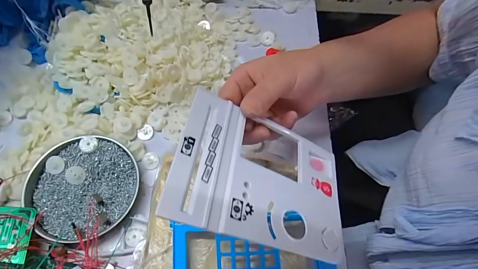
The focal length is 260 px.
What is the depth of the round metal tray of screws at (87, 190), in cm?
32.4
